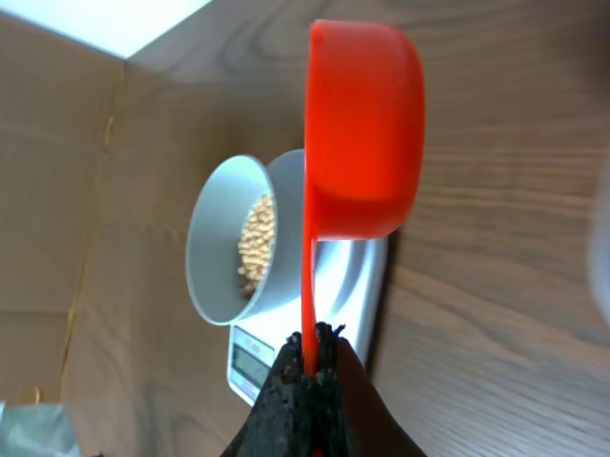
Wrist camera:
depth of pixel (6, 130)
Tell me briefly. Looks like 0.843 m.
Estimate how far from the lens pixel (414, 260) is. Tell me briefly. The depth is 0.271 m.
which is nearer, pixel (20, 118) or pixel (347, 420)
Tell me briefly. Pixel (347, 420) is closest.
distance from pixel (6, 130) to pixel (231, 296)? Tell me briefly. About 0.803 m, straight-line.
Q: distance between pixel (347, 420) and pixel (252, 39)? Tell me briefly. It's about 0.503 m.
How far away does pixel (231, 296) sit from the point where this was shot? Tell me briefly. The camera is 0.327 m from pixel (231, 296).
